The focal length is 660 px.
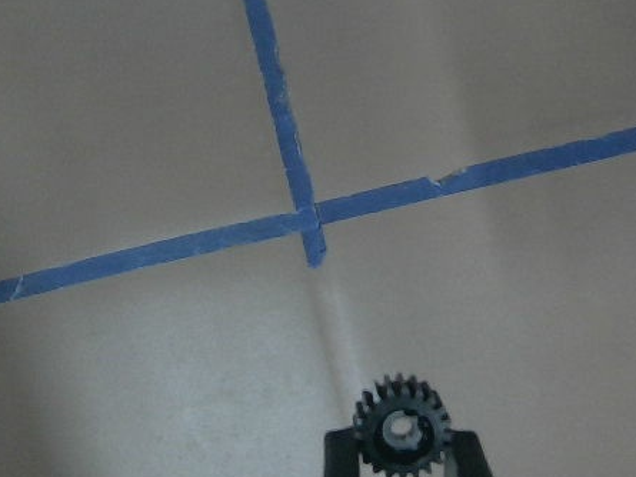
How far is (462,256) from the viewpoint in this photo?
0.281m

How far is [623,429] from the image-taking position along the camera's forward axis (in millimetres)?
280

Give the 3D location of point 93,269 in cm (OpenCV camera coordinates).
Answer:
(-10.1, 1.4, 30.5)

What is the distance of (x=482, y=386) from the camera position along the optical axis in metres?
0.287

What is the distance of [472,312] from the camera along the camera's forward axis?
0.283 m

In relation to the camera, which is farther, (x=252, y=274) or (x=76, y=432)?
(x=76, y=432)

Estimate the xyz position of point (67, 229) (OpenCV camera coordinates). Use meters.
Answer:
(-0.112, -0.004, 0.304)

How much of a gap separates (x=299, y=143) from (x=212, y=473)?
0.156 metres

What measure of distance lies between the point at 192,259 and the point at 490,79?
0.495 feet

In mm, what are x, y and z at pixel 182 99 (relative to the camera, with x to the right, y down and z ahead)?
(-59, -61, 290)

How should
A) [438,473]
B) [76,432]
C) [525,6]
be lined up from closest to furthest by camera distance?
[525,6] < [438,473] < [76,432]

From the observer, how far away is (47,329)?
312 millimetres

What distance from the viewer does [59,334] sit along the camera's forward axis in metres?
0.311

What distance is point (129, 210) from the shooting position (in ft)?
0.982

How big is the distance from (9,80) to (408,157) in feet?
0.590

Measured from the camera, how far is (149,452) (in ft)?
1.023

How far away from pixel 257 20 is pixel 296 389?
162 millimetres

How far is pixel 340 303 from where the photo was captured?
0.291 metres

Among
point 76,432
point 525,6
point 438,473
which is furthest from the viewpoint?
point 76,432

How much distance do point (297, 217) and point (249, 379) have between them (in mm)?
77

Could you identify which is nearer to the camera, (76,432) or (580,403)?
(580,403)

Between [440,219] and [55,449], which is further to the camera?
[55,449]

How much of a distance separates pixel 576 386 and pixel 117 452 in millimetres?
210
